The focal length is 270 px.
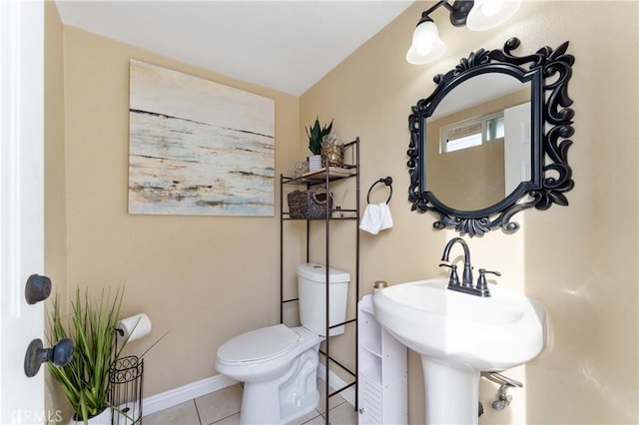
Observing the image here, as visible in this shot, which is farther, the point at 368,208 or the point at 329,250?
the point at 329,250

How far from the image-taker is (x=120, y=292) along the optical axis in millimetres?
1583

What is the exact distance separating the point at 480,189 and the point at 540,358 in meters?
0.62

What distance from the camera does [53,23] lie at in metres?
1.29

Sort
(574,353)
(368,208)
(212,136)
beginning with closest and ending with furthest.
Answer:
1. (574,353)
2. (368,208)
3. (212,136)

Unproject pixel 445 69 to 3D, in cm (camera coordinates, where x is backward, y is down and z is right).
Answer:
(-121, -64, 57)

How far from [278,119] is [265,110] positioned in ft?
0.45

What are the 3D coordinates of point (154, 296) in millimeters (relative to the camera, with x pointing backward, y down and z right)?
(-1678, 527, -1031)

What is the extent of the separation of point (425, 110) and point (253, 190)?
127 cm

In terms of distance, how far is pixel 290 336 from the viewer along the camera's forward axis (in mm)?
1602

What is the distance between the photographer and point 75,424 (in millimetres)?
1150

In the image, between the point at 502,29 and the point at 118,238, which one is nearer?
the point at 502,29

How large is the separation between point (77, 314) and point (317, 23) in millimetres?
1884

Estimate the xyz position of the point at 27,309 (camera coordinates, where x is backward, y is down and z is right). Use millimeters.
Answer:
(-494, 179, -537)

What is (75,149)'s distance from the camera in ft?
4.83

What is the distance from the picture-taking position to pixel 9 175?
0.45 m

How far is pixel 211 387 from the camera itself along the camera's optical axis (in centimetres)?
182

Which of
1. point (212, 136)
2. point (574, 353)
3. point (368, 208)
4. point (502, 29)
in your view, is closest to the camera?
point (574, 353)

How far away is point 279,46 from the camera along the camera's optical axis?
1.67 meters

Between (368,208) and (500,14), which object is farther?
(368,208)

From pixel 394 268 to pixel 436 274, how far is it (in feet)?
0.82

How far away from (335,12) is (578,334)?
5.54ft

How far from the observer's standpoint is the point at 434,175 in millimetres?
1243
